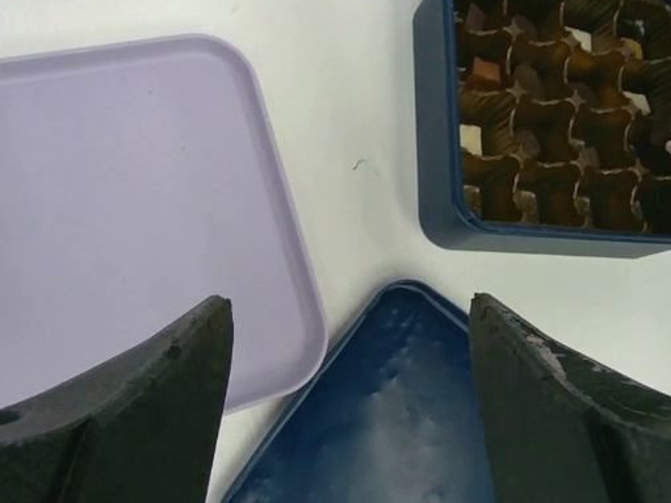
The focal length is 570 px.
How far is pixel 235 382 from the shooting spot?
321mm

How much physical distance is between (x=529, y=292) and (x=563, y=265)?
0.111ft

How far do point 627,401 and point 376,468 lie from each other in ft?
0.887

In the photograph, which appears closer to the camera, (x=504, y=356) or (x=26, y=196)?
(x=504, y=356)

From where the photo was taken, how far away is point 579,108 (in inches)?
13.94

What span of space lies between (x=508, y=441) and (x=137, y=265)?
25.7cm

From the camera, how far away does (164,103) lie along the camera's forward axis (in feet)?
1.122

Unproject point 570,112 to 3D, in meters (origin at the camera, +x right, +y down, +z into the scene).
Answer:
(0.151, -0.090, 0.356)

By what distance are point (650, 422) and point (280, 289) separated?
0.278 m

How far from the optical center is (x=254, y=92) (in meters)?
0.349

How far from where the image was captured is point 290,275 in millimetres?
340

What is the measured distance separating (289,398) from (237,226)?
4.11 inches

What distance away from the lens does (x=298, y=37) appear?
0.373 meters

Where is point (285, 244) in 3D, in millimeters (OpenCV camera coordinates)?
(-30, -4, 343)

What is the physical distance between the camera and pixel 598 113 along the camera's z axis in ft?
1.201

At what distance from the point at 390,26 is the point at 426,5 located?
0.031 meters

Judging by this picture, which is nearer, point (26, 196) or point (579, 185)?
point (26, 196)

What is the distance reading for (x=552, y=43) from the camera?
364 mm

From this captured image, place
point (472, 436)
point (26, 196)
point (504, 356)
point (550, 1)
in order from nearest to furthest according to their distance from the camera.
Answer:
point (504, 356)
point (26, 196)
point (472, 436)
point (550, 1)

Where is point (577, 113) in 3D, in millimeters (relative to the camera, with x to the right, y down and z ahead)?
(156, -89, 358)

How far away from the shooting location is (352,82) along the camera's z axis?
37.5 cm

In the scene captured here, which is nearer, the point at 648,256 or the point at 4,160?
the point at 4,160

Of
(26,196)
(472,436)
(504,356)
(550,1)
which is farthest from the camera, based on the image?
(550,1)
